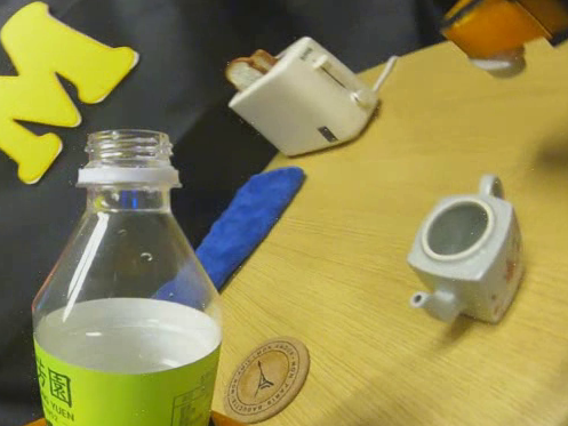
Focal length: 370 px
Query: Which object, the spot at (434, 223) or the round wooden coaster near (266, 379), has more distance to the camera? Answer in a sentence.
Result: Of the spot at (434, 223) and the round wooden coaster near (266, 379), the one sitting further away is the round wooden coaster near (266, 379).
Query: Quick one: depth of the spot at (165, 240) (inches)? Answer in a sentence.
Result: The z-distance from the camera to the spot at (165, 240) is 3.9 in.
Query: Would the spot at (335, 259) be farther from the viewpoint than the spot at (344, 328)?
Result: yes
Query: Of the spot at (342, 165) and the spot at (204, 80), which is a longer way from the camera? Answer in a sentence.
Result: Between the spot at (342, 165) and the spot at (204, 80), the more distant from the lens is the spot at (204, 80).
Query: So how far away from us is the spot at (52, 162) in this picture (inches)? Answer in a sentence.
Result: In camera coordinates, the spot at (52, 162) has a depth of 21.2 in.
Query: Can you estimate how far the round wooden coaster near (266, 379) is from the spot at (335, 259) (inches)? Answer in a sentence.
Result: The 3D distance between the spot at (335, 259) and the round wooden coaster near (266, 379) comes to 5.6 in.
Query: Q: distance between the spot at (165, 240) and the spot at (344, 328) (inches)? Answer in a sentence.
Result: Measured in 3D, the distance from the spot at (165, 240) to the spot at (344, 328) is 8.4 in.
